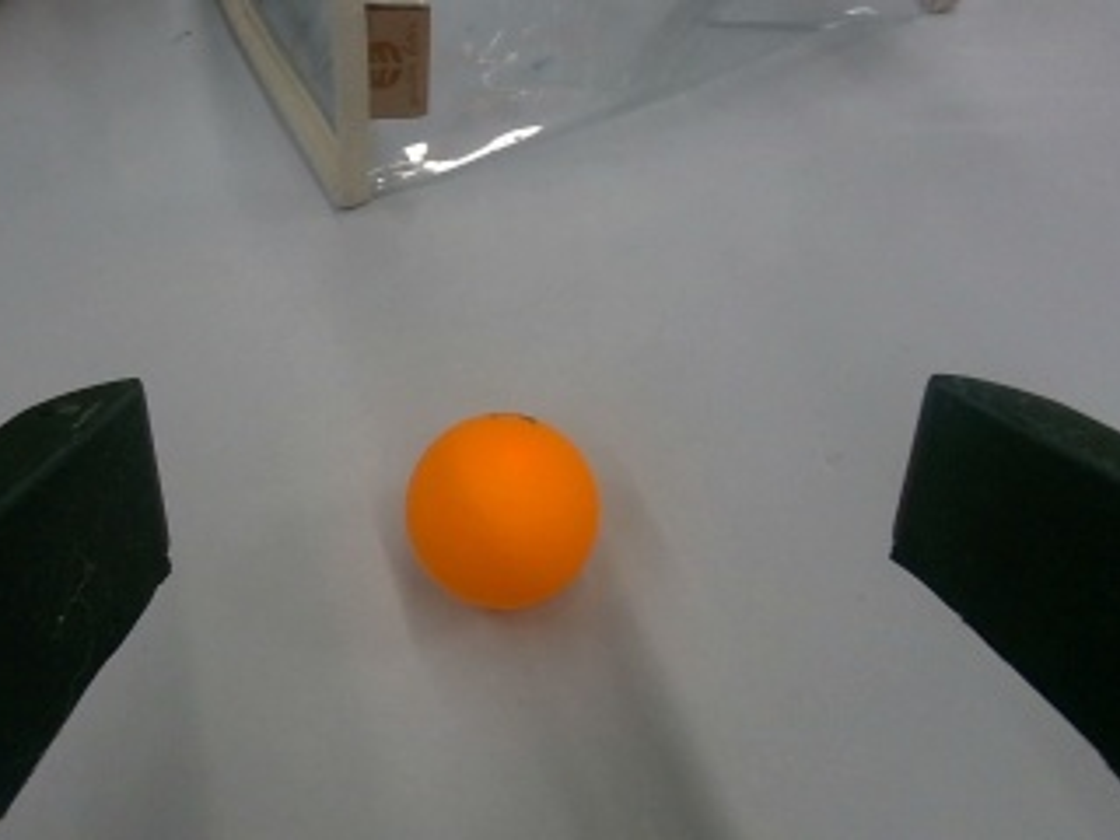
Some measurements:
Query: Before I pick it up, is the orange ball @ <505, 495> wider than 2 cm? Yes or no?
Result: Yes.
Query: Which of these two is further from the camera: the small tan label @ <411, 47>, the orange ball @ <505, 495>?
Result: The small tan label.
Query: How far apart, point to point, are the small tan label @ <411, 47> and the orange ball @ <505, 495>?
Result: 13.1 cm.
